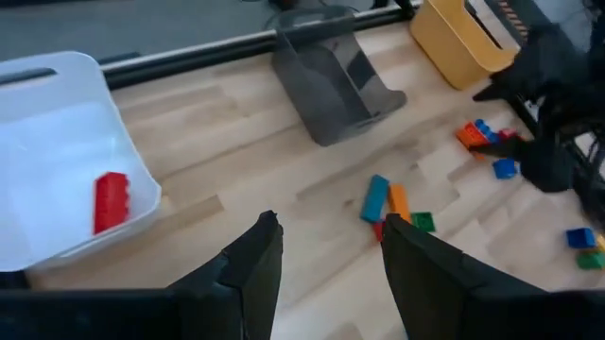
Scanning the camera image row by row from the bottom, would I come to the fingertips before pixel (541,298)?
no
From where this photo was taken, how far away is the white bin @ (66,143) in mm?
around 356 mm
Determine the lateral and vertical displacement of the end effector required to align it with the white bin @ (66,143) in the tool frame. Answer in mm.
left 291 mm, down 33 mm
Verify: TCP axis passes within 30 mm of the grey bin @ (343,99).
no
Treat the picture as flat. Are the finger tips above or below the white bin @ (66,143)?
below
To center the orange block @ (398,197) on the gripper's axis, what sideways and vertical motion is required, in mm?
right 130 mm, down 138 mm
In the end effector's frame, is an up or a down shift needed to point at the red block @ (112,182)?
down
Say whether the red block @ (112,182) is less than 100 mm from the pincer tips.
no
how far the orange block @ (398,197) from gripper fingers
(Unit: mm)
around 379 mm
